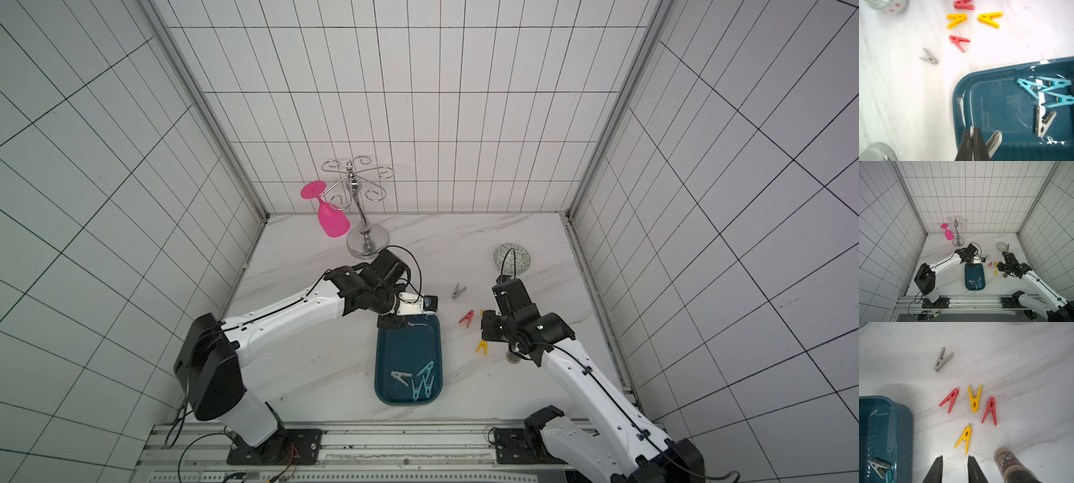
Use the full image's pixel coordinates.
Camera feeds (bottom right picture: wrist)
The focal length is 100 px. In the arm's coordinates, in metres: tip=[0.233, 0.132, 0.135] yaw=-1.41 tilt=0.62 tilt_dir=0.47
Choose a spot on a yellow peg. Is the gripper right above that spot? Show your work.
Yellow peg: pixel (964, 439)
Going straight down, the gripper lands at: (967, 439)
Offset right in the picture ≈ -0.005 m
Offset up in the picture ≈ 0.001 m
Picture right, in the arm's axes = (cos(yaw), sin(yaw)) = (cos(-1.41), sin(-1.41)) = (0.160, -0.987)
Picture up, in the arm's axes = (-sin(yaw), cos(yaw)) = (0.987, 0.160)
Move = offset right · picture right + offset up · picture up = -0.005 · (0.160, -0.987) + 0.001 · (0.987, 0.160) = (0.000, 0.005) m
Target = tip + move = (0.233, 0.132) + (0.000, 0.005) = (0.233, 0.137) m
Length of the move = √(0.000² + 0.005²) = 0.005 m
Lined up (within 0.02 m)? 0.005 < 0.02, so yes
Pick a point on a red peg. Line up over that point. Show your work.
Red peg: pixel (950, 400)
Going straight down, the gripper lands at: (967, 439)
Offset right in the picture ≈ -0.039 m
Offset up in the picture ≈ 0.081 m
Picture right, in the arm's axes = (cos(yaw), sin(yaw)) = (cos(-1.41), sin(-1.41)) = (0.160, -0.987)
Picture up, in the arm's axes = (-sin(yaw), cos(yaw)) = (0.987, 0.160)
Move = offset right · picture right + offset up · picture up = -0.039 · (0.160, -0.987) + 0.081 · (0.987, 0.160) = (0.074, 0.051) m
Target = tip + move = (0.233, 0.132) + (0.074, 0.051) = (0.307, 0.183) m
Length of the move = √(0.074² + 0.051²) = 0.090 m
Already lined up (within 0.02 m)? 0.090 ≥ 0.02, so no
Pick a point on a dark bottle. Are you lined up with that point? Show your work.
Dark bottle: pixel (1013, 469)
Going straight down, the gripper lands at: (967, 439)
Offset right in the picture ≈ 0.065 m
Offset up in the picture ≈ -0.022 m
Picture right, in the arm's axes = (cos(yaw), sin(yaw)) = (cos(-1.41), sin(-1.41)) = (0.160, -0.987)
Picture up, in the arm's axes = (-sin(yaw), cos(yaw)) = (0.987, 0.160)
Move = offset right · picture right + offset up · picture up = 0.065 · (0.160, -0.987) + (-0.022) · (0.987, 0.160) = (-0.011, -0.068) m
Target = tip + move = (0.233, 0.132) + (-0.011, -0.068) = (0.222, 0.064) m
Length of the move = √((-0.011)² + (-0.068)²) = 0.069 m
Lined up (within 0.02 m)? 0.069 ≥ 0.02, so no
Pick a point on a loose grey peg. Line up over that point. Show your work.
Loose grey peg: pixel (942, 360)
Going straight down, the gripper lands at: (967, 439)
Offset right in the picture ≈ -0.059 m
Offset up in the picture ≈ 0.174 m
Picture right, in the arm's axes = (cos(yaw), sin(yaw)) = (cos(-1.41), sin(-1.41)) = (0.160, -0.987)
Picture up, in the arm's axes = (-sin(yaw), cos(yaw)) = (0.987, 0.160)
Move = offset right · picture right + offset up · picture up = -0.059 · (0.160, -0.987) + 0.174 · (0.987, 0.160) = (0.162, 0.086) m
Target = tip + move = (0.233, 0.132) + (0.162, 0.086) = (0.395, 0.218) m
Length of the move = √(0.162² + 0.086²) = 0.183 m
Already lined up (within 0.02 m)? 0.183 ≥ 0.02, so no
